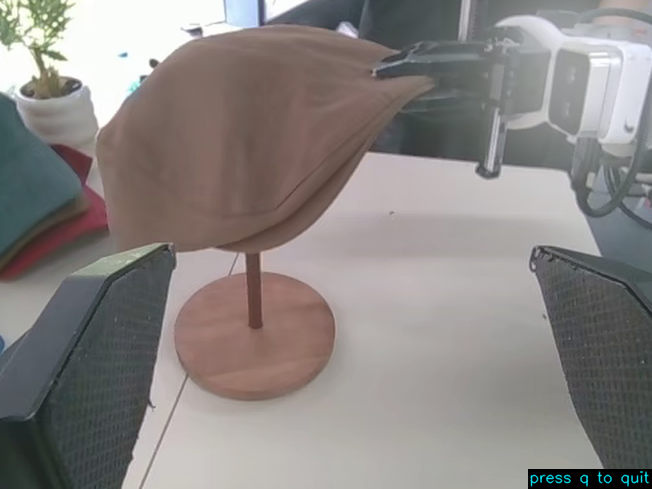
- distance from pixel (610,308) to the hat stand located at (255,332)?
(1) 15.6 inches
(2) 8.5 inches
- 1
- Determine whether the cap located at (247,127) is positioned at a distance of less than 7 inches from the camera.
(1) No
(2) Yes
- 1
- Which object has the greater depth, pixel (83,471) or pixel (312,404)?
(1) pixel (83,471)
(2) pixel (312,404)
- 2
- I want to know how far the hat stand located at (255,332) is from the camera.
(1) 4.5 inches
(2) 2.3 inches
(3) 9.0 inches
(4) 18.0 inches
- 4
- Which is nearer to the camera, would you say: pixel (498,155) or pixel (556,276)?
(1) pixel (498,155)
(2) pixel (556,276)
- 2
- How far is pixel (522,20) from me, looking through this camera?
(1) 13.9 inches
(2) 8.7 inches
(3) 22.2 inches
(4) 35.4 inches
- 1
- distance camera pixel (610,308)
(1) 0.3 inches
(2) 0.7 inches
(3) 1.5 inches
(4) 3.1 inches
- 4
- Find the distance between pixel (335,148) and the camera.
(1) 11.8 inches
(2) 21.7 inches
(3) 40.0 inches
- 1
